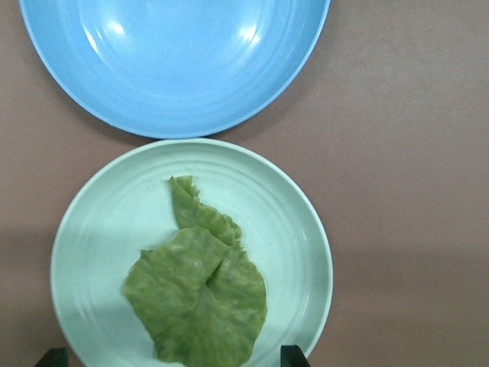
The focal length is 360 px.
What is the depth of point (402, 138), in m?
0.25
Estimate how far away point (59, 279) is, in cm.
25.7
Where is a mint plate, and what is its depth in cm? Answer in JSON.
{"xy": [85, 265], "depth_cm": 26.4}
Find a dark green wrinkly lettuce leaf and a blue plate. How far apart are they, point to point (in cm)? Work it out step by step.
Dark green wrinkly lettuce leaf: at (199, 292), depth ≈ 25.7 cm
Blue plate: at (178, 60), depth ≈ 24.6 cm
Difference across the image ≈ 16.2 cm
Depth difference = 25.7 - 24.6 = 1.1 cm
Distance = sqrt(difference across the image^2 + depth difference^2) = sqrt(16.2^2 + 1.1^2) = 16.2 cm
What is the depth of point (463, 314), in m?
0.27
